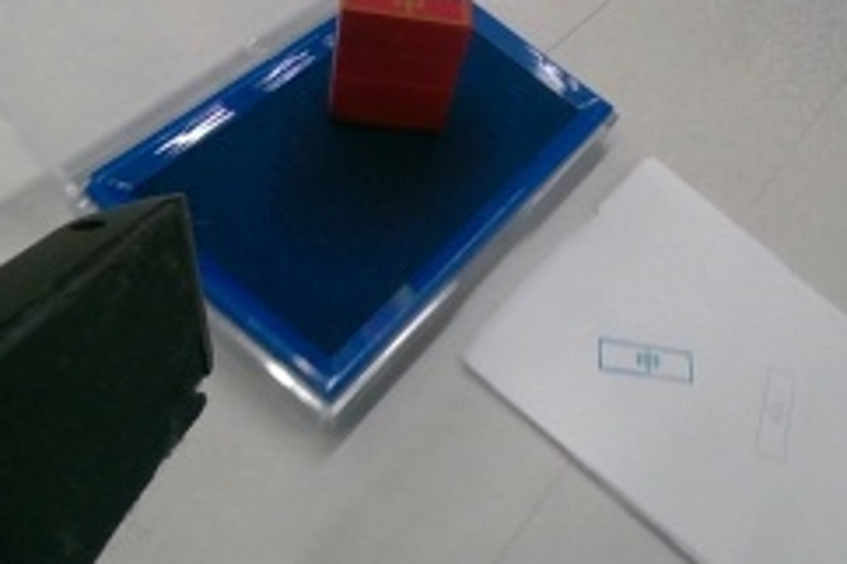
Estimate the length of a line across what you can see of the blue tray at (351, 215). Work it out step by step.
True size ≈ 8.2 cm
Edges: (260, 64), (467, 264)
Size in pixels = √((467 − 260)² + (264 − 64)²) = 288 px
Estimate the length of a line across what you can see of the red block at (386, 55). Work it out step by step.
True size ≈ 3.1 cm
Edges: (337, 49), (459, 64)
Size in pixels = √((459 − 337)² + (64 − 49)²) = 123 px
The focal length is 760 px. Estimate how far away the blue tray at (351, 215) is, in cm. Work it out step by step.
Distance from the camera = focal length × true size ÷ size in pixels = 760 × 8.2 ÷ 288 = 21.6 cm
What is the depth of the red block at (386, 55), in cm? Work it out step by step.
Distance from the camera = focal length × true size ÷ size in pixels = 760 × 3.1 ÷ 123 = 19.2 cm
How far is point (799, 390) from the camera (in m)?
0.24
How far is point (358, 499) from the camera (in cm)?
18.4
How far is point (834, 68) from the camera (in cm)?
31.9
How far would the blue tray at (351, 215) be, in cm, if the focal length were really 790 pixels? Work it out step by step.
Distance from the camera = focal length × true size ÷ size in pixels = 790 × 8.2 ÷ 288 = 22.5 cm
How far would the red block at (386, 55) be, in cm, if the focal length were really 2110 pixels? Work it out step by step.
Distance from the camera = focal length × true size ÷ size in pixels = 2110 × 3.1 ÷ 123 = 53.2 cm
